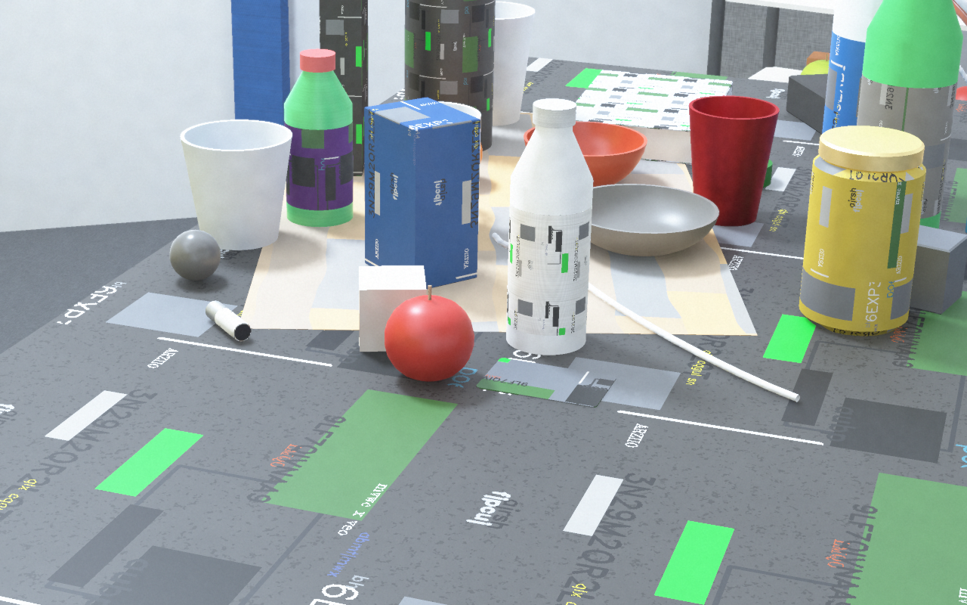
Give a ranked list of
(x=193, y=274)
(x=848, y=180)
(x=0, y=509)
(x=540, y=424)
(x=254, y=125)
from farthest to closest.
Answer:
1. (x=254, y=125)
2. (x=193, y=274)
3. (x=848, y=180)
4. (x=540, y=424)
5. (x=0, y=509)

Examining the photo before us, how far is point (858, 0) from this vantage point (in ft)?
4.820

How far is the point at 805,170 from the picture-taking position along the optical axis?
164.8 cm

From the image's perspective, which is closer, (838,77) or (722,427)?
(722,427)

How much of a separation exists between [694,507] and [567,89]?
0.970 meters

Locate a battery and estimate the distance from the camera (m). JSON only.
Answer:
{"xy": [228, 321], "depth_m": 1.234}

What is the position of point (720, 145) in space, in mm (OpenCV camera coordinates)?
(202, -134, 1455)

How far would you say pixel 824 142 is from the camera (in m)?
1.239

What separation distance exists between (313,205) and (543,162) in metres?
0.338

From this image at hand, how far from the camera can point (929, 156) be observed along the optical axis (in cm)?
137.7

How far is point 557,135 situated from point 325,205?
34.0cm

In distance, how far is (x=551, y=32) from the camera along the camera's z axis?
4200mm

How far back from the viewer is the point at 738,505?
1.018m

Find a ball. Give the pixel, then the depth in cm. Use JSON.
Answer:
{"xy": [195, 255], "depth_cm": 131.8}

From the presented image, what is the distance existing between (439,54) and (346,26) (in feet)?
0.388

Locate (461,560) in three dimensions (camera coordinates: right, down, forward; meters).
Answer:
(-0.012, 0.144, 0.951)

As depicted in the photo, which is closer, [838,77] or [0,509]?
[0,509]

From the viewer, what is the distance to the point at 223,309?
1.249 meters

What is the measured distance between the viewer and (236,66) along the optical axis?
397.5 centimetres
